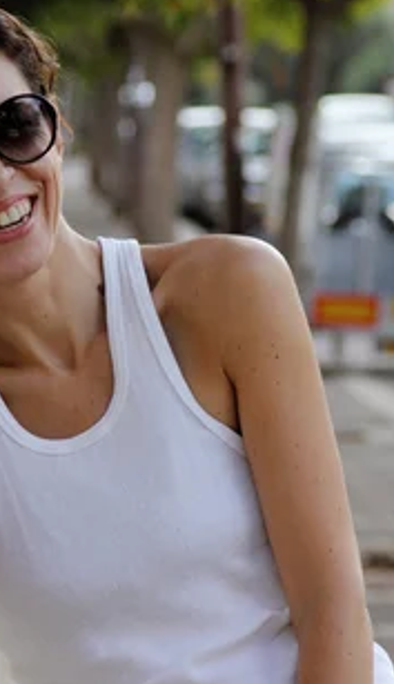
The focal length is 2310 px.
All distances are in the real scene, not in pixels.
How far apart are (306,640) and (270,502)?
0.14m

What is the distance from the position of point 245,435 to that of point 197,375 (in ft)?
0.27

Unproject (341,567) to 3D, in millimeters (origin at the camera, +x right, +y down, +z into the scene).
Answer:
(147, 228, 2336)

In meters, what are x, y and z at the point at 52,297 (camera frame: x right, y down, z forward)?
(-0.15, -0.05, 2.44)

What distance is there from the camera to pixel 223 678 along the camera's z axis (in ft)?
7.52

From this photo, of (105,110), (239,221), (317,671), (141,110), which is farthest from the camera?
(105,110)

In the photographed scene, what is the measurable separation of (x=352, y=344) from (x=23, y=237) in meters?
22.4

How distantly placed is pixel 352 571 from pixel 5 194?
519mm

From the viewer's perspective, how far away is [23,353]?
95.5 inches

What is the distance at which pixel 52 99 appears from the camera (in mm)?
2477

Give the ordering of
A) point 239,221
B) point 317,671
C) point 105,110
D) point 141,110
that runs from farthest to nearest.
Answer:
point 105,110 → point 141,110 → point 239,221 → point 317,671

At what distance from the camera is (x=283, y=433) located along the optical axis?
2.33 meters

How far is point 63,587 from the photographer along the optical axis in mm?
2290

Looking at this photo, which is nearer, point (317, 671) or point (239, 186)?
point (317, 671)

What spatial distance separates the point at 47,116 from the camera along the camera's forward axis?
93.9 inches

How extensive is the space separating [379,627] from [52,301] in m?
7.36

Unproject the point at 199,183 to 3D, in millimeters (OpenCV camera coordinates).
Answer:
(44, -3117, 45758)

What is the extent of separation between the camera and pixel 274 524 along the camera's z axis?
2.33 m

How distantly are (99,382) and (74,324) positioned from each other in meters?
0.09

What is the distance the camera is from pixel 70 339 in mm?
2431

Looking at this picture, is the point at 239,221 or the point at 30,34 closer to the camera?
the point at 30,34

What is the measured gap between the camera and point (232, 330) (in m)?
2.37

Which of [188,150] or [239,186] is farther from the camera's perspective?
[188,150]
